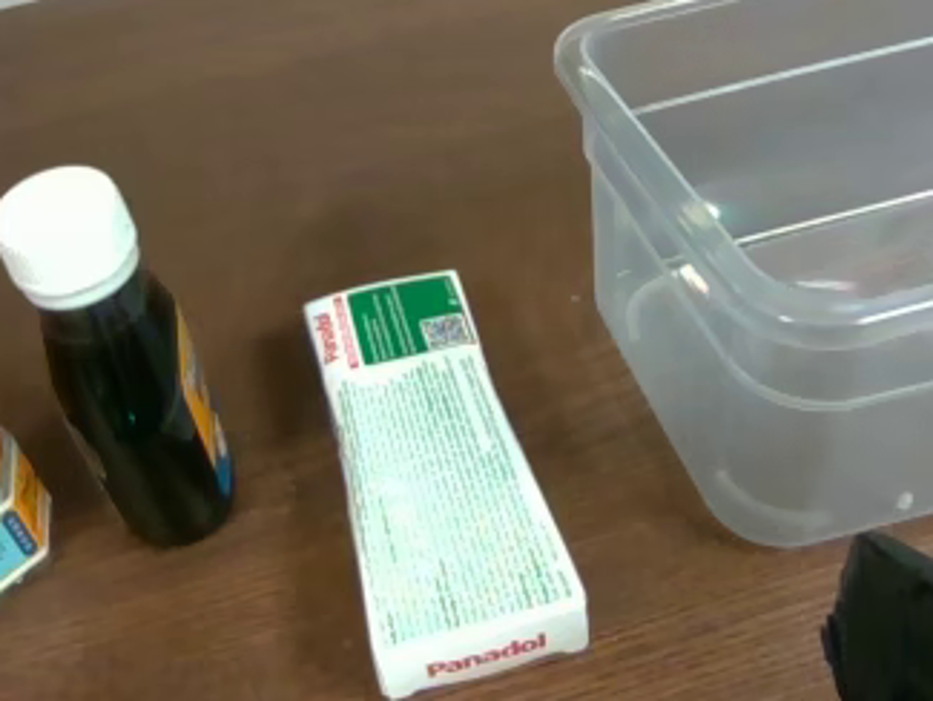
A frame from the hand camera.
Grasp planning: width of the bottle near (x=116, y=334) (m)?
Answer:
The bottle near (x=116, y=334) measures 0.034 m across.
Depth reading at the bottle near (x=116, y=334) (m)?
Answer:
From the viewpoint of this photo, the bottle near (x=116, y=334) is 0.221 m away.
